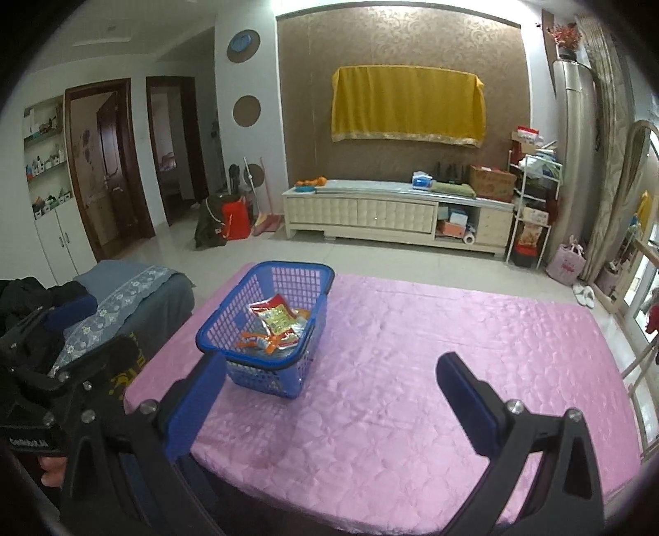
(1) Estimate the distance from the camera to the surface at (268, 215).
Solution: It's 2.18 meters away.
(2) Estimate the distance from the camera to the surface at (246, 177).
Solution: It's 2.03 meters away.
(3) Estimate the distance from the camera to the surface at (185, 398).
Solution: It's 0.07 meters away.
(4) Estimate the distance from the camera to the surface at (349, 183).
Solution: It's 1.73 meters away.
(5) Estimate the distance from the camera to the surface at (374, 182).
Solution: It's 1.74 meters away.
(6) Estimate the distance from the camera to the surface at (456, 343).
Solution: It's 0.45 meters away.
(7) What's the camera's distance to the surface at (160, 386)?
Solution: Approximately 0.39 meters.
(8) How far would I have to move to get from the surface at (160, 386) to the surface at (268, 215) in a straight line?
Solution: That's roughly 1.97 meters.
